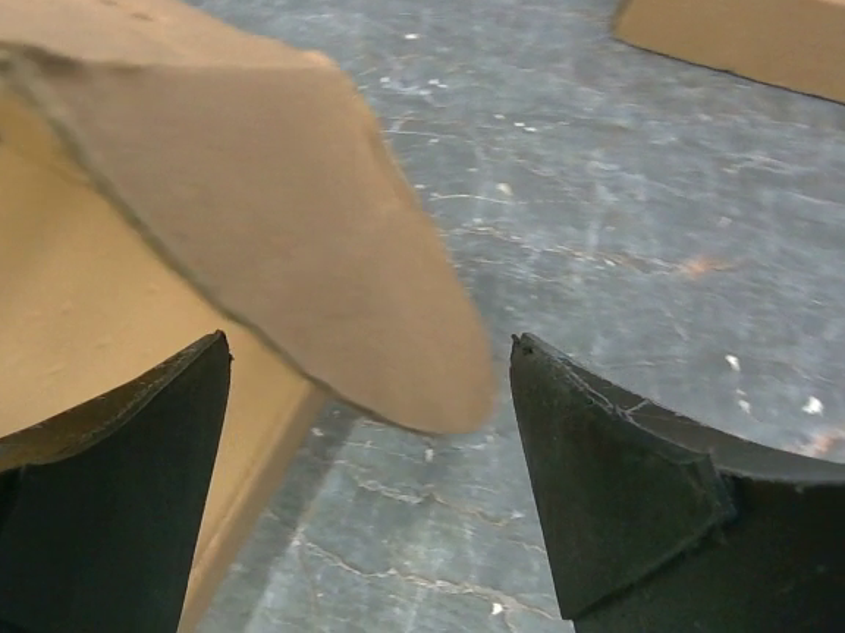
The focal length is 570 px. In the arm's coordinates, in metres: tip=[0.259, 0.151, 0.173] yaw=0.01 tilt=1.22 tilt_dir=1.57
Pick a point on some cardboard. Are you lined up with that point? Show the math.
Cardboard: pixel (738, 2)
Where the gripper would land if lowered straight down: (366, 415)
Error right in the image ≈ 0.216 m
Error up in the image ≈ 0.228 m
Image right, in the arm's axes = (cos(yaw), sin(yaw)) = (cos(0.01), sin(0.01)) = (1.000, 0.010)
Image up, in the arm's axes = (-sin(yaw), cos(yaw)) = (-0.010, 1.000)
Move = error right · image right + error up · image up = 0.216 · (1.000, 0.010) + 0.228 · (-0.010, 1.000) = (0.214, 0.230) m
Goal = tip + move = (0.259, 0.151) + (0.214, 0.230) = (0.473, 0.381) m
Length of the move = √(0.214² + 0.230²) = 0.314 m
Lined up (within 0.02 m)? 0.314 ≥ 0.02, so no
